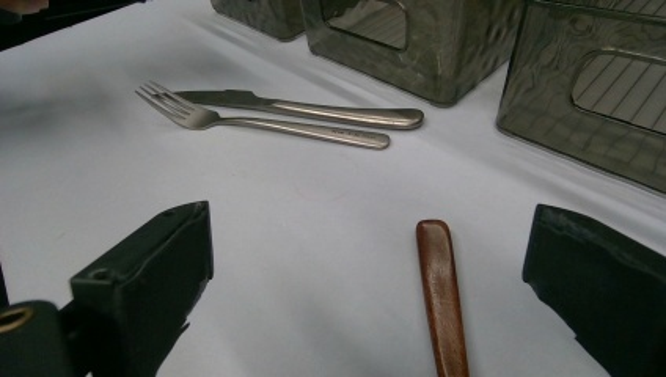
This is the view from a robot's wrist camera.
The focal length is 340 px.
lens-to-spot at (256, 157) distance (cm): 22.4
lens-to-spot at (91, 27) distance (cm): 44.0
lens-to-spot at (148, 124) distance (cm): 27.0
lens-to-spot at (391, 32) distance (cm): 31.0
